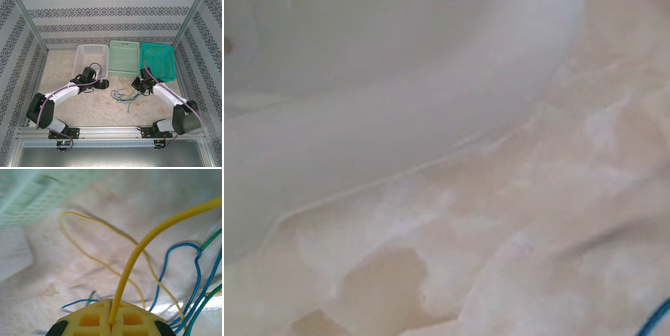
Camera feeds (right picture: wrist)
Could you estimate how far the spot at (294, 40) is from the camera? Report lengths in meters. 0.18
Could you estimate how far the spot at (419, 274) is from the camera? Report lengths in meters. 0.20
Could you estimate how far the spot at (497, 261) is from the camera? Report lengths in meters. 0.21
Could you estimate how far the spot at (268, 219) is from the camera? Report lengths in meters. 0.09
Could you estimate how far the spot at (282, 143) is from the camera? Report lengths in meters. 0.09
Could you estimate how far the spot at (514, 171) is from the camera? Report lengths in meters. 0.21
